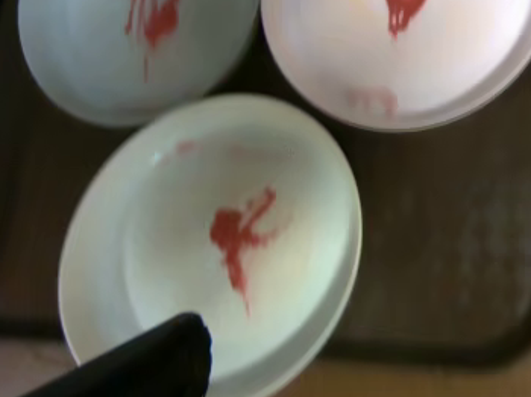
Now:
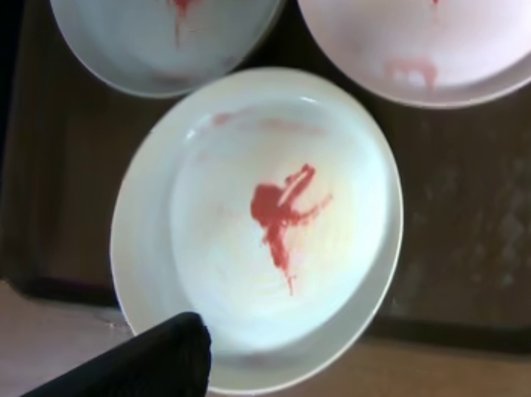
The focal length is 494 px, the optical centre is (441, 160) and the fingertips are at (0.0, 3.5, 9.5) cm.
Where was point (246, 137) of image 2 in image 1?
[209, 162]
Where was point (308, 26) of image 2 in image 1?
[274, 57]
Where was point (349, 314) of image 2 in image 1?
[306, 334]
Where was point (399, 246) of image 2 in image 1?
[357, 263]
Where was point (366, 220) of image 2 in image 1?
[325, 240]
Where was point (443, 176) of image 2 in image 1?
[402, 198]
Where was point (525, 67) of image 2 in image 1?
[479, 92]
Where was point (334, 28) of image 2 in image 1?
[300, 59]
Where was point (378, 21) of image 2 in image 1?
[341, 54]
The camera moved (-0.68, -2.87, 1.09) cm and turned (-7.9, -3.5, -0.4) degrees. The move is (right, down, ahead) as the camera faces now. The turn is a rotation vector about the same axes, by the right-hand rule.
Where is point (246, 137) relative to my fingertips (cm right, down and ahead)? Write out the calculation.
Same point in image 1: (209, 162)
Lens distortion: small
Without the rotation = (209, 162) rotated by (7.9, 3.5, 0.4) degrees = (243, 93)
Parallax in y = 93 - 137 = -44 px
Pixels from centre = 93 - 160 = -67 px
Depth = (focal length * move down - pixels from centre * move ahead) / parallax = (494 * (-2.87) - (-67) * 1.09) / (-44) = (-1417.78 - (-73.03)) / (-44) = -1344.75 / (-44) = 30.6 cm
Right of the camera = (x - centre x) * depth / focal length = (246 - 441) * 30.6 / 494 = -12.1 cm
Down from the camera = (y - centre y) * depth / focal length = (137 - 160) * 30.6 / 494 = -1.4 cm
Offset = (right, down, depth) - fingertips = (-12.1, -1.4, 30.6) - (0.0, 3.5, 9.5) = (-12.1, -4.9, 21.1) cm
Between the fingers? no
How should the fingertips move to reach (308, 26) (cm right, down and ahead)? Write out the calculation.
Same point in image 1: (274, 57)
Lens distortion: small
Without the rotation = (274, 57) rotated by (7.9, 3.5, 0.4) degrees = (302, -15)
Parallax in y = -15 - 26 = -41 px
Pixels from centre = -15 - 160 = -175 px
Depth = (focal length * move down - pixels from centre * move ahead) / parallax = (494 * (-2.87) - (-175) * 1.09) / (-41) = (-1417.78 - (-190.75)) / (-41) = -1227.03 / (-41) = 29.9 cm
Right of the camera = (x - centre x) * depth / focal length = (308 - 441) * 29.9 / 494 = -8.0 cm
Down from the camera = (y - centre y) * depth / focal length = (26 - 160) * 29.9 / 494 = -8.1 cm
Offset = (right, down, depth) - fingertips = (-8.0, -8.1, 29.9) - (0.0, 3.5, 9.5) = (-8.0, -11.6, 20.4) cm
Between the fingers? no
